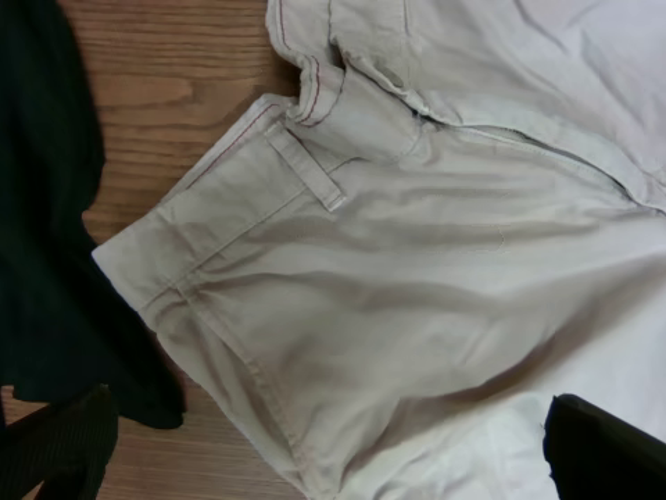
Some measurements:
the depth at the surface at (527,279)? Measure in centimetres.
Looks like 26.1 cm.

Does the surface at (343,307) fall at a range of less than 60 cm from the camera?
Yep

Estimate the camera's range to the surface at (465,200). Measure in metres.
The depth is 0.256 m.

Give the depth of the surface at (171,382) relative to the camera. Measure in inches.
11.0 in.

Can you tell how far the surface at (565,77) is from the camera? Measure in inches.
It's 9.6 in away.

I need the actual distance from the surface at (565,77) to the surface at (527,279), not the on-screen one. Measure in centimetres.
Best guess: 11.3 cm.

